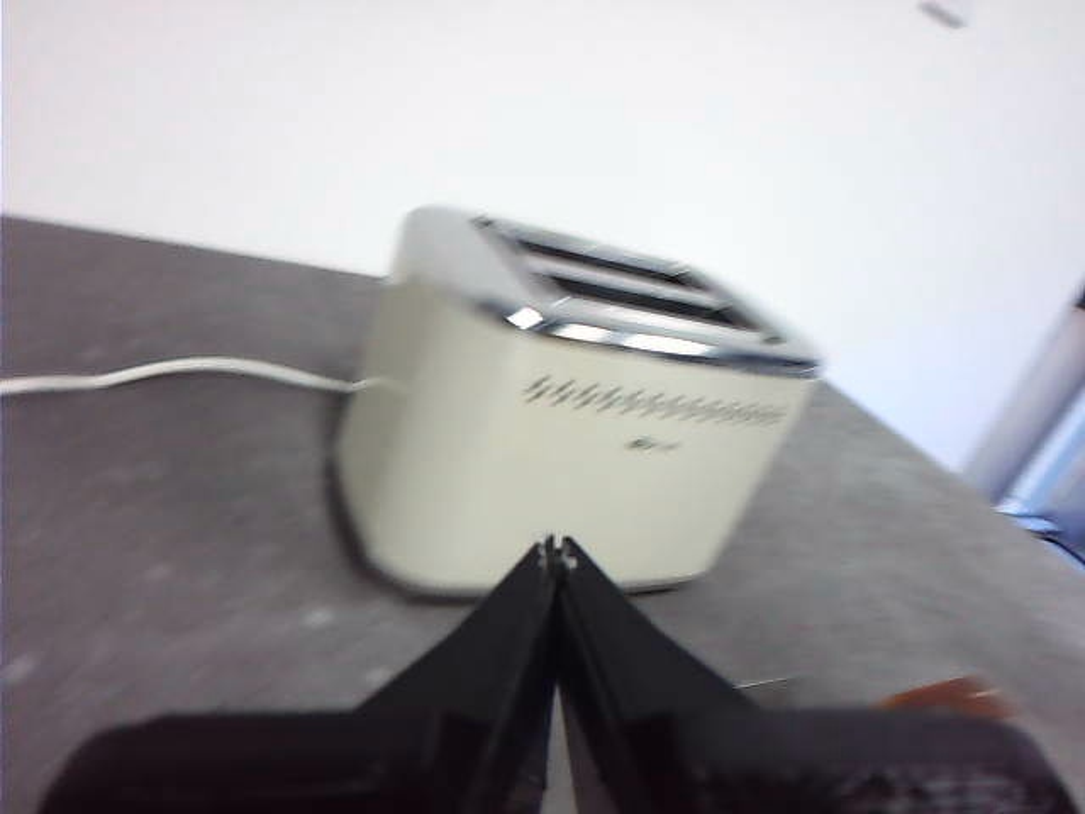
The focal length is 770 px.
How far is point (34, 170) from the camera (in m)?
0.635
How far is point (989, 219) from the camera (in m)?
1.221
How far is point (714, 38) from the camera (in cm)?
84.3
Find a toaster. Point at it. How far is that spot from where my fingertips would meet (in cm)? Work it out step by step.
Where the fingertips would meet: at (554, 563), depth ≈ 13.3 cm
Toaster: at (577, 433), depth ≈ 37.8 cm
Ahead = object depth - fingertip depth = 37.8 - 13.3 = 24.5 cm
Right of the fingertips ≈ 1.1 cm
Down from the fingertips ≈ -1.4 cm
Distance = √(ahead² + right² + down²) = √(24.5² + 1.1² + (-1.4)²) = 24.6 cm
